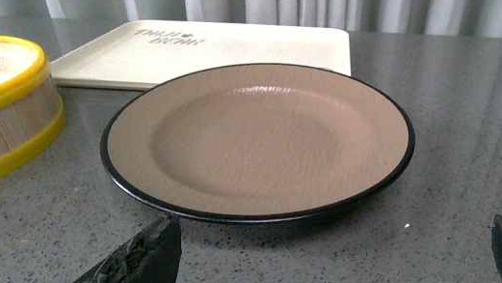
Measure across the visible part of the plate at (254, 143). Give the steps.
Real size: about 21.2 cm
Edges: (101, 143), (413, 143)
Size in pixels = 413 - 101 = 312 px
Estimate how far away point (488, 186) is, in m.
0.302
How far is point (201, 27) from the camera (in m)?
0.675
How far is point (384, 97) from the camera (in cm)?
32.4
